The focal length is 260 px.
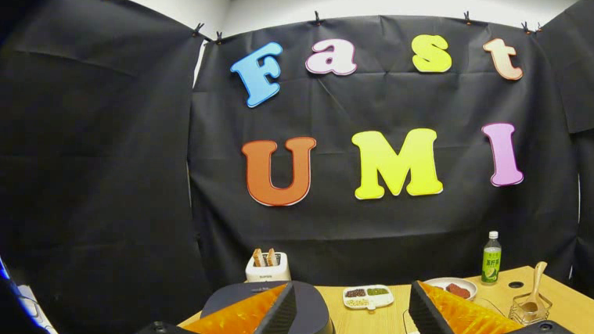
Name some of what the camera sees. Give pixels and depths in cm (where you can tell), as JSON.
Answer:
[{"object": "toaster", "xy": [267, 267], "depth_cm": 68.2}, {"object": "wooden spoon", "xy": [538, 276], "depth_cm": 30.7}, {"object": "small divided dish", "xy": [367, 296], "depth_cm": 68.1}, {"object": "wire chopstick holder", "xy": [530, 309]}]

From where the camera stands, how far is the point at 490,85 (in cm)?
81.2

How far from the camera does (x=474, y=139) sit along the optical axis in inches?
32.47

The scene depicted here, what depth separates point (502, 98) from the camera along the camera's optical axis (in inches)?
30.92

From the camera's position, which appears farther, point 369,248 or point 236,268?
point 236,268

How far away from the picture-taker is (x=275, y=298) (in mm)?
125

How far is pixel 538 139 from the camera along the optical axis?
69.6 centimetres

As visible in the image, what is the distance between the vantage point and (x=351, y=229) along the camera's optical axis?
929 mm

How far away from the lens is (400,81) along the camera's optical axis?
96.0 cm

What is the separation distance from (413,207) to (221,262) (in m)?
0.892

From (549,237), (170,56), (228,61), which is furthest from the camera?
(228,61)

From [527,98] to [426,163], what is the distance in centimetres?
63.3

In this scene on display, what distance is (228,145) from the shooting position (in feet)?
3.635

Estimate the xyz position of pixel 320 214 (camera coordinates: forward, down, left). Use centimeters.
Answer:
(97.4, 21.5, -9.0)

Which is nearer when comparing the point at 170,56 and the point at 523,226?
the point at 523,226

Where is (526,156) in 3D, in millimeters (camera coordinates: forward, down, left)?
(718, -71, -947)

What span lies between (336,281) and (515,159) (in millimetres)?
959

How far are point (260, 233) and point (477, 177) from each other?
3.076ft
